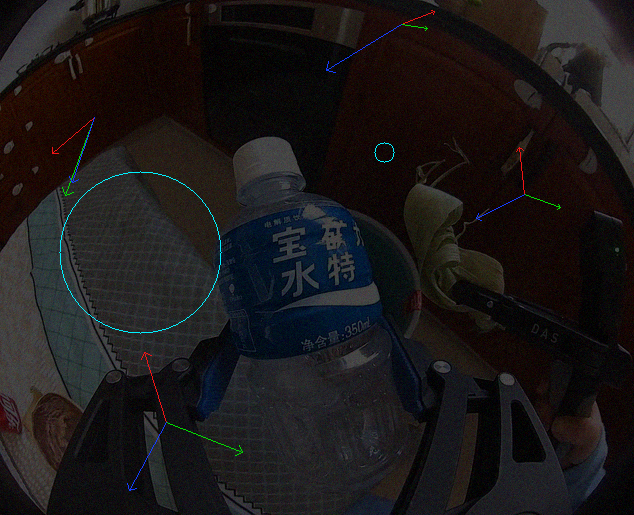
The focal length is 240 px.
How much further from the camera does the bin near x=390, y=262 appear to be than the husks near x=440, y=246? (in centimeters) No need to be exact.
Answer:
20cm
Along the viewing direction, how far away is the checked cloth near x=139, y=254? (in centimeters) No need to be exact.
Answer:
22cm
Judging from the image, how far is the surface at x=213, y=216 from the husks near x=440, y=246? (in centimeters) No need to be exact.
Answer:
83cm
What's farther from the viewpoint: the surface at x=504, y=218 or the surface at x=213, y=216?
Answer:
the surface at x=213, y=216
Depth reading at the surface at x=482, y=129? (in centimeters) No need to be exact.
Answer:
29cm
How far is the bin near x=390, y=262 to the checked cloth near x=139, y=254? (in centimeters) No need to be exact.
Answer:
35cm
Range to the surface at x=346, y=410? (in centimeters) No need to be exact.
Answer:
7cm
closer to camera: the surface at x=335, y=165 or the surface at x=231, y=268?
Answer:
the surface at x=231, y=268
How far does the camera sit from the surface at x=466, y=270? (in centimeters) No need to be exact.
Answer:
17cm
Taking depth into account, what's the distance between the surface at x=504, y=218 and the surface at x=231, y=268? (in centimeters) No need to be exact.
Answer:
50cm
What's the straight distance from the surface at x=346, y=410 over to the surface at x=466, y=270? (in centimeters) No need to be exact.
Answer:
16cm
